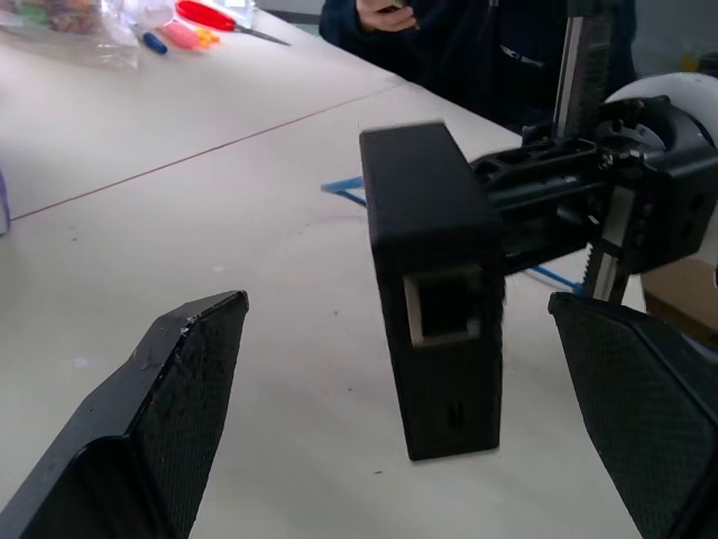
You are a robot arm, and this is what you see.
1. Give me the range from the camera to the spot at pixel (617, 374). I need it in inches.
Around 3.0 inches.
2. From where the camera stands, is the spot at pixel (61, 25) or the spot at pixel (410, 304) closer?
That's the spot at pixel (410, 304).
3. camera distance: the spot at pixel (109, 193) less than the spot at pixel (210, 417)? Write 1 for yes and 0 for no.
0
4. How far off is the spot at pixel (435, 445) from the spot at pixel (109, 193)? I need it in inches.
Somewhere around 10.2 inches.
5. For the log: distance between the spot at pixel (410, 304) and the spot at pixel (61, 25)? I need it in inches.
Estimated: 18.6 inches.
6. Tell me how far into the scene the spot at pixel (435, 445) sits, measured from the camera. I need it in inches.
Somewhere near 4.3 inches.
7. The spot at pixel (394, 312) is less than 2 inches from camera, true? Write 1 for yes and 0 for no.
0
